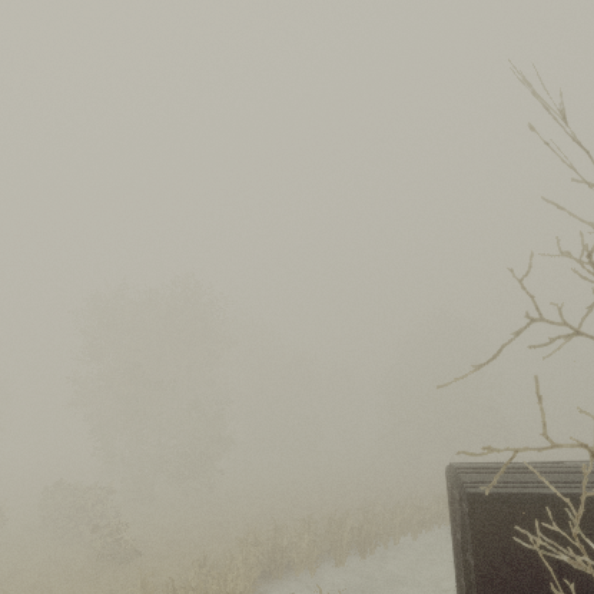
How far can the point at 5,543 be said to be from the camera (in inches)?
968

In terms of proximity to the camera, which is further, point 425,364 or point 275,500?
point 425,364

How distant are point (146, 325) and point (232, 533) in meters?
20.5

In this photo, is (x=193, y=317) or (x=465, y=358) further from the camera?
(x=465, y=358)

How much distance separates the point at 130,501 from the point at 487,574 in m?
32.8

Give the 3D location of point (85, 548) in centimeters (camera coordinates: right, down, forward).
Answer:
(-1079, 1296, 2402)

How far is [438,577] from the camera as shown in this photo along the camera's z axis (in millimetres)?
19746

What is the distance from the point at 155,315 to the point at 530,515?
33.0 meters

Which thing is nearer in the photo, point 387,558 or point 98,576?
point 98,576

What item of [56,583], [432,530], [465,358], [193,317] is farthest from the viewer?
[465,358]

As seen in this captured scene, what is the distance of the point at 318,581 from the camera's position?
19.5 meters

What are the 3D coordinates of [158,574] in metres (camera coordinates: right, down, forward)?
(-5.98, 12.10, 20.27)

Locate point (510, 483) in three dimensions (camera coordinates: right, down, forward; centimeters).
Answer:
(379, 332, 805)

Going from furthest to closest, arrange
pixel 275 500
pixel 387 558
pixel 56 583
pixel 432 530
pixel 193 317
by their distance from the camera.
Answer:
pixel 193 317, pixel 275 500, pixel 432 530, pixel 387 558, pixel 56 583

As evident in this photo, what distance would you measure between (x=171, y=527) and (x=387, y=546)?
12.2 m
